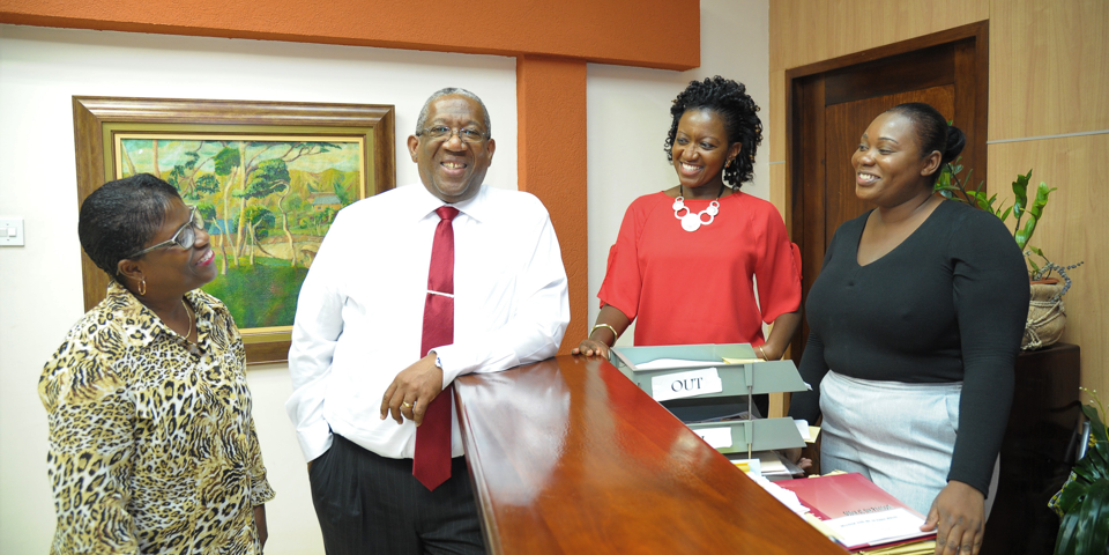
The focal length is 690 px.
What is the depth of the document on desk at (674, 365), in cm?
144.8
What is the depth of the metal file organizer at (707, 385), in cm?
139.4
